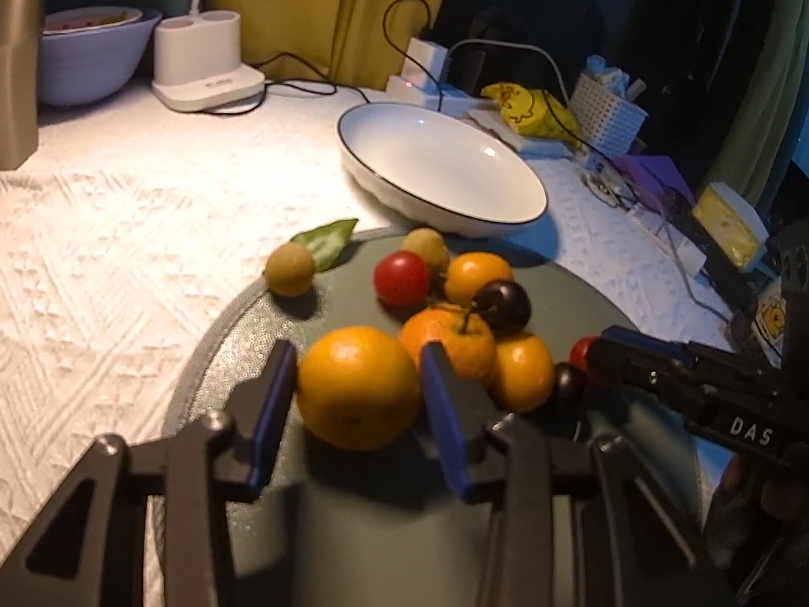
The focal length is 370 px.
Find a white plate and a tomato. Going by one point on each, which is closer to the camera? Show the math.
White plate: pixel (430, 167), depth ≈ 30.1 cm
Tomato: pixel (400, 279), depth ≈ 17.1 cm
Depths: 17.1 < 30.1
Closer to the camera: tomato
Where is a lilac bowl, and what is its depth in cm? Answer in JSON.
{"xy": [87, 65], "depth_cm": 21.6}
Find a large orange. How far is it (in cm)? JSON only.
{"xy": [359, 397], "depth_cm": 10.4}
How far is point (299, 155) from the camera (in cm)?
27.6
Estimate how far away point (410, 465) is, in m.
0.127
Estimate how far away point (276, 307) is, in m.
0.168
